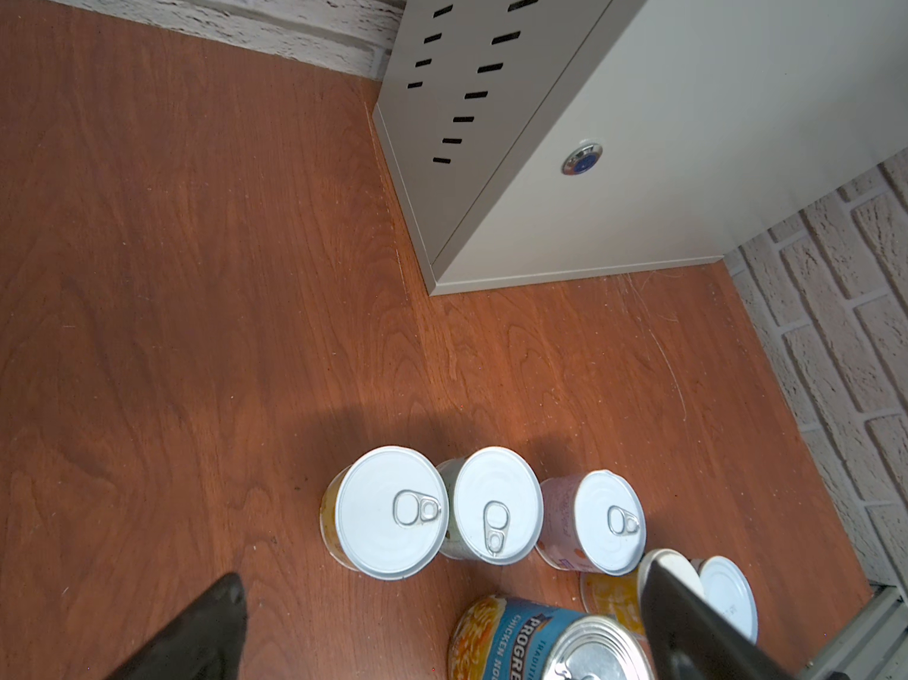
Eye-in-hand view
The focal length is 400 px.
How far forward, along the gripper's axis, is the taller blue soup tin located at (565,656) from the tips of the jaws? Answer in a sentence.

Along the gripper's pointing direction, the taller blue soup tin located at (565,656) lies ahead of the fingertips by 0.068 m.

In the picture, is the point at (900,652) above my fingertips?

No.

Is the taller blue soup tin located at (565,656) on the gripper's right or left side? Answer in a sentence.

With respect to the fingers, the taller blue soup tin located at (565,656) is located on the right.

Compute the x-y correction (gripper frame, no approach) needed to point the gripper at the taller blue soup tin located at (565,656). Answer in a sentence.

The gripper should go 0.069 m to the right and 0.150 m down.

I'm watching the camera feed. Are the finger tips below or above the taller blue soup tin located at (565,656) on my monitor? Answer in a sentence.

The finger tips appear above the taller blue soup tin located at (565,656) in the photo.

